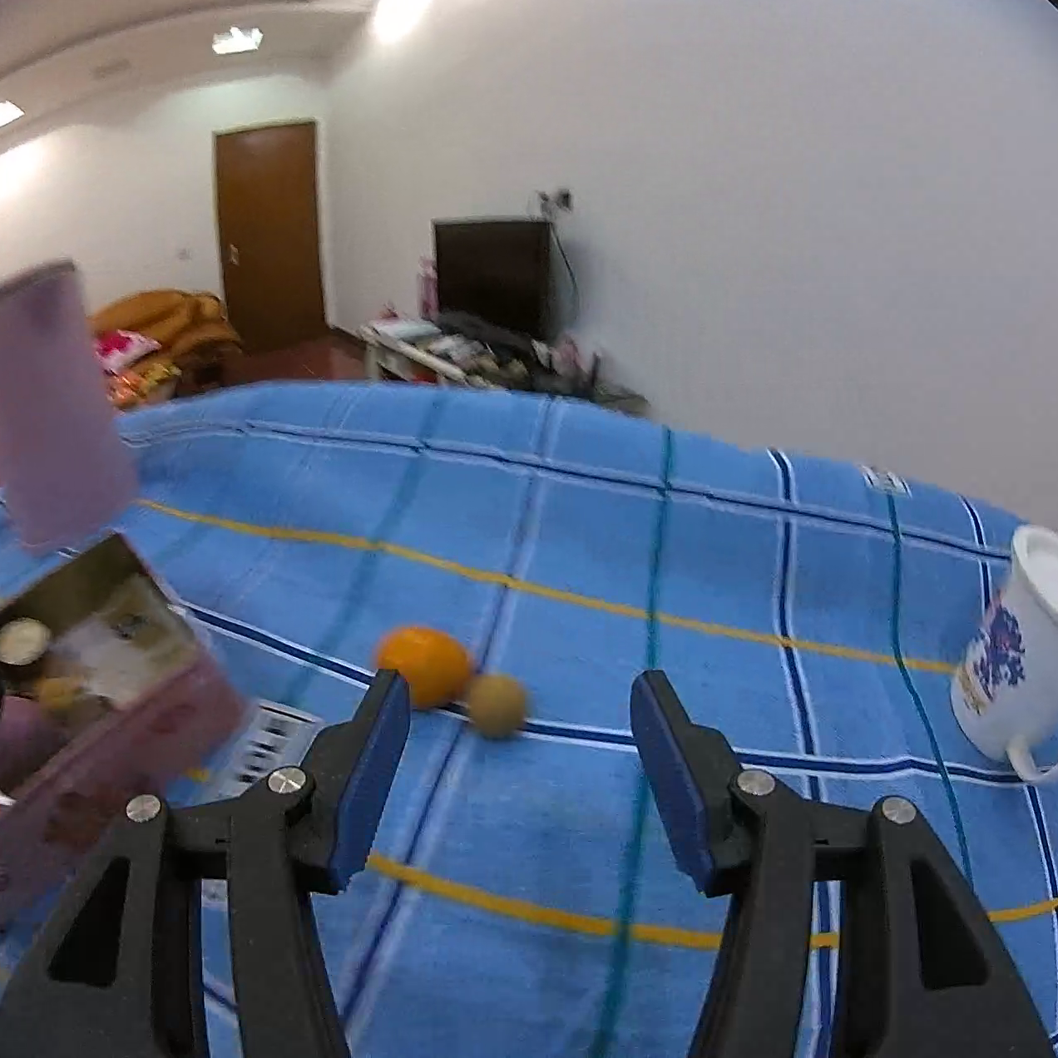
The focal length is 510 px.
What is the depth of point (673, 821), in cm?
7.9
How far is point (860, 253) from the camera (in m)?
0.810
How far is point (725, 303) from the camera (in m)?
1.171
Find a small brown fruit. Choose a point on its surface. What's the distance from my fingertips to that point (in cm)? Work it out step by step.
Where the fingertips would meet: at (521, 690), depth ≈ 12.9 cm
Small brown fruit: at (497, 705), depth ≈ 19.4 cm
Ahead = object depth - fingertip depth = 19.4 - 12.9 = 6.5 cm
Right of the fingertips ≈ -0.9 cm
Down from the fingertips ≈ 2.4 cm
Straight-line distance = √(ahead² + right² + down²) = √(6.5² + (-0.9)² + 2.4²) = 7.0 cm
